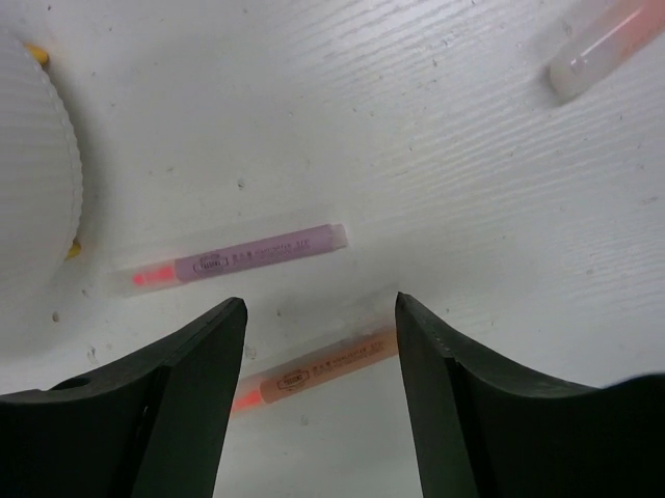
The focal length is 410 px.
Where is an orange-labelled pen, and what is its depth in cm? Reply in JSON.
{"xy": [322, 369], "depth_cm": 20.0}
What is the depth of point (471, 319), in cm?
18.6
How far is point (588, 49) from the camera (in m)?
0.14
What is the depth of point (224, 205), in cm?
18.8
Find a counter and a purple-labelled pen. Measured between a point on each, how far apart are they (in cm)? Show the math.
Counter: pixel (436, 136), depth ≈ 16.8 cm
Purple-labelled pen: pixel (243, 254), depth ≈ 19.2 cm
Offset in the image plane ≈ 9.8 cm
Depth offset = 19.2 − 16.8 = 2.4 cm
Total distance = √(offset in the image plane² + depth offset²) = √(9.8² + 2.4²) = 10.1 cm
